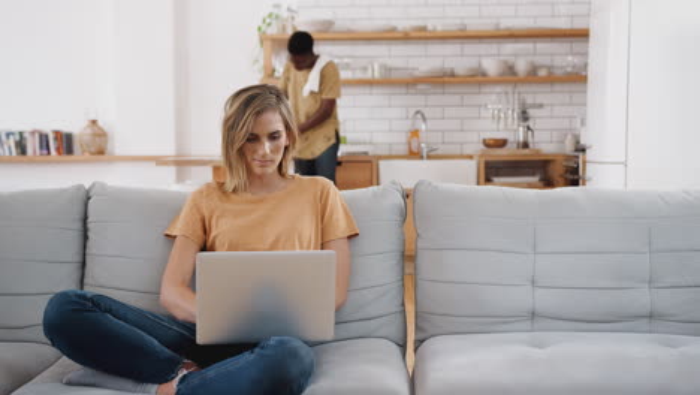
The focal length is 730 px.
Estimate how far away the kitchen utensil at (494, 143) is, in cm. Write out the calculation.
Opposite edges: (482, 143), (507, 143)
True size: about 21.1 cm
Apparent size = 507 - 482 = 25 px
Depth = focal length * true size / apparent size = 730 * 21.1 / 25 = 616.1 cm
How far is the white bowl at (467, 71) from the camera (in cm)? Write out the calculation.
Opposite edges: (454, 71), (481, 70)
True size: about 22.7 cm
Apparent size = sqrt((481 - 454)^2 + (71 - 70)^2) = 27 px
Depth = focal length * true size / apparent size = 730 * 22.7 / 27 = 613.7 cm
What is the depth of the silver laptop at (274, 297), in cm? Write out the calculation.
Opposite edges: (196, 298), (335, 296)
True size: about 32.7 cm
Apparent size = sqrt((335 - 196)^2 + (298 - 296)^2) = 139 px
Depth = focal length * true size / apparent size = 730 * 32.7 / 139 = 171.7 cm
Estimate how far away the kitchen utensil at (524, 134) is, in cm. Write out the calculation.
Opposite edges: (525, 123), (525, 149)
True size: about 21.6 cm
Apparent size = 149 - 123 = 26 px
Depth = focal length * true size / apparent size = 730 * 21.6 / 26 = 606.5 cm
